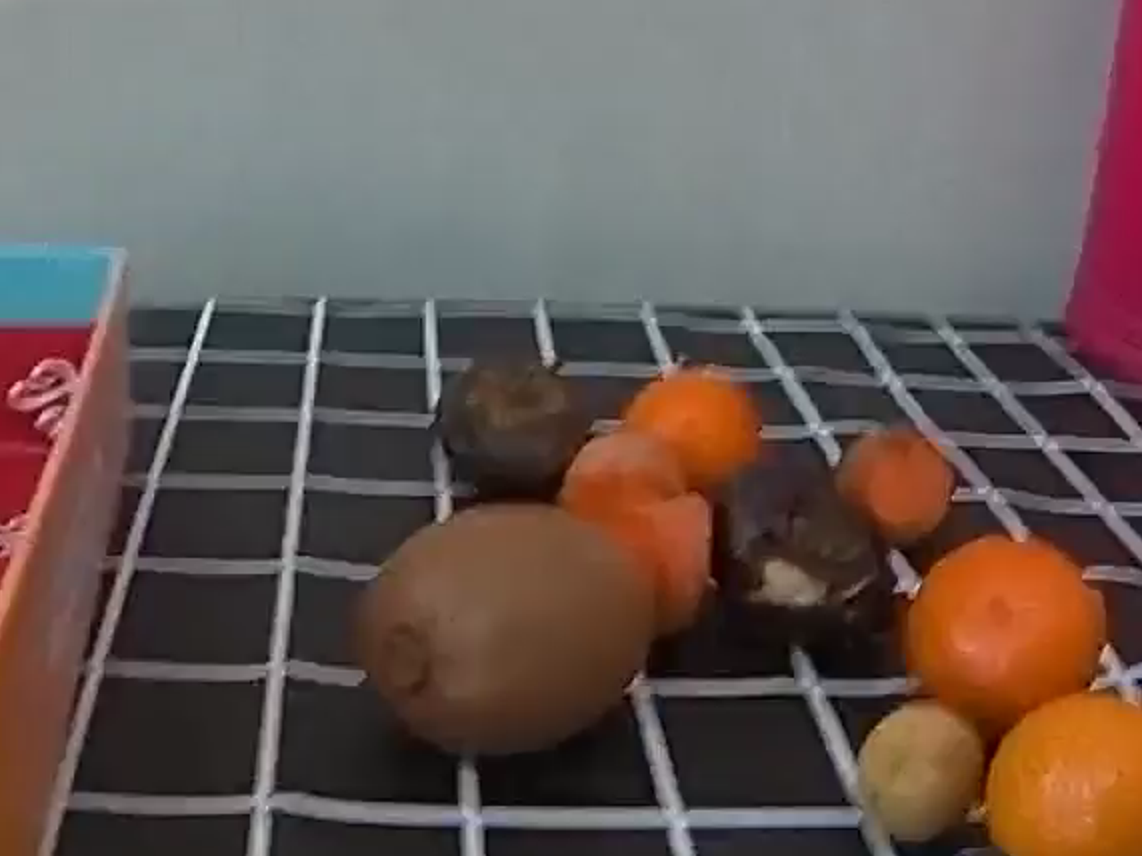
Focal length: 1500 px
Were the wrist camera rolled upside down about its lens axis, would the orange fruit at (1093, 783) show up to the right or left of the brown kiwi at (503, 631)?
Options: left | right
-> left
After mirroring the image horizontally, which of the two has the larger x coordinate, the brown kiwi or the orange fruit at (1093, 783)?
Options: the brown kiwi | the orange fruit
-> the brown kiwi
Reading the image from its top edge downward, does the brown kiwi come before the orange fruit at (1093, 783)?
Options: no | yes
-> yes
